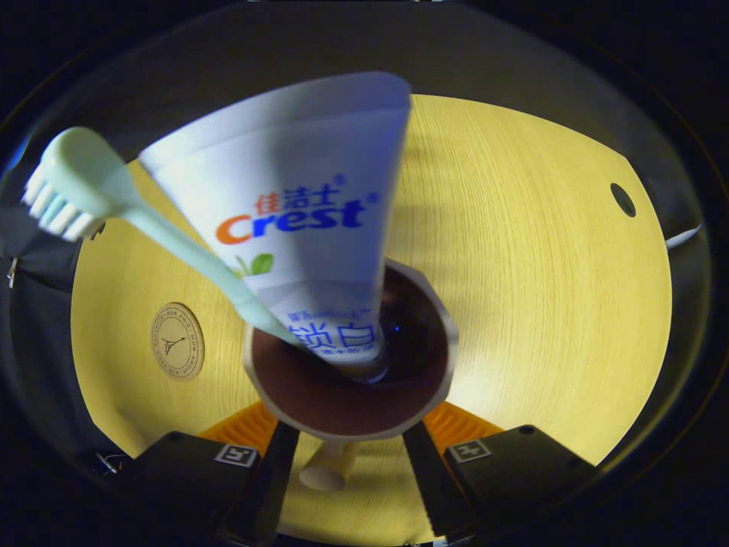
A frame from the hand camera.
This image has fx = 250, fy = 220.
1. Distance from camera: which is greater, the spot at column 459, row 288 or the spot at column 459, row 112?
The spot at column 459, row 112.
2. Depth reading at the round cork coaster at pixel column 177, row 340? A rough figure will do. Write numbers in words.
One hundred ninety-one millimetres.
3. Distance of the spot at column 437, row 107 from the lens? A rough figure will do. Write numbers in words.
Two hundred eighteen millimetres.
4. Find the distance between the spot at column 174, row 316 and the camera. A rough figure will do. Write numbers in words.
One hundred ninety-seven millimetres.
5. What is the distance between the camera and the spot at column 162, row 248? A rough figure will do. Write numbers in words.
Two hundred nineteen millimetres.
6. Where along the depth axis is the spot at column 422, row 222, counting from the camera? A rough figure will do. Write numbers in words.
One hundred ninety millimetres.
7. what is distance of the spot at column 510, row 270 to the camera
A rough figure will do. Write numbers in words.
One hundred seventy-four millimetres.
